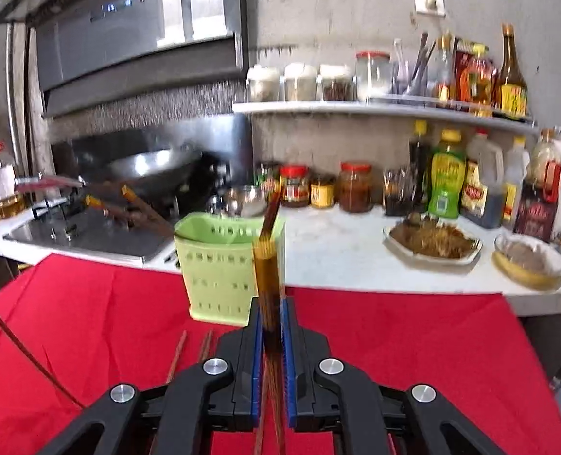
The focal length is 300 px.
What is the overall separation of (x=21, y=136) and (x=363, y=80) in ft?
4.846

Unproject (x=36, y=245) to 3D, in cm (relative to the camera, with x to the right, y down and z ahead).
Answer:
(-69.0, 4.9, 64.2)

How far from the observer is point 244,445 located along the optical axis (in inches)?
9.33

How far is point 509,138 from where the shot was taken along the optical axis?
0.634 m

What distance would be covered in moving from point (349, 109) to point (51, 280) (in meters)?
0.770

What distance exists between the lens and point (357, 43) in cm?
68.1

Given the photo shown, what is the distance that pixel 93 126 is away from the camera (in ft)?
3.063

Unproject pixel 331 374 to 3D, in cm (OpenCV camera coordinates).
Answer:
(1.4, 3.8, 7.1)

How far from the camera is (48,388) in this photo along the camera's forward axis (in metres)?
0.263

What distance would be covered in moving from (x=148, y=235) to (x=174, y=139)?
0.375m

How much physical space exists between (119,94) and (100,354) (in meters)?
0.843

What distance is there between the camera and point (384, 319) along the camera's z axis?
0.402 m

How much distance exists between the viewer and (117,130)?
3.025ft

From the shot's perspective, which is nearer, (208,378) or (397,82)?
(208,378)

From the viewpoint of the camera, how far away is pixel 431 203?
763 mm

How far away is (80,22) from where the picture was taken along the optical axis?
69.7 centimetres

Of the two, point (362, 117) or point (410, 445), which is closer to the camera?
point (410, 445)

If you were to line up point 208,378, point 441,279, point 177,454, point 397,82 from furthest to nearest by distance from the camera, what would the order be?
point 397,82 → point 441,279 → point 208,378 → point 177,454

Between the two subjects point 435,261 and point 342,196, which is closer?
point 435,261

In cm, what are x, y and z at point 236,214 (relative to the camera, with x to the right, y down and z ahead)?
(-11.4, -3.3, 77.6)

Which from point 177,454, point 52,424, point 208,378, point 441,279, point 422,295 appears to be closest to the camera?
point 177,454

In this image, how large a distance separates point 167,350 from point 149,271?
0.735 feet

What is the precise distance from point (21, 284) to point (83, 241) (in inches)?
8.59
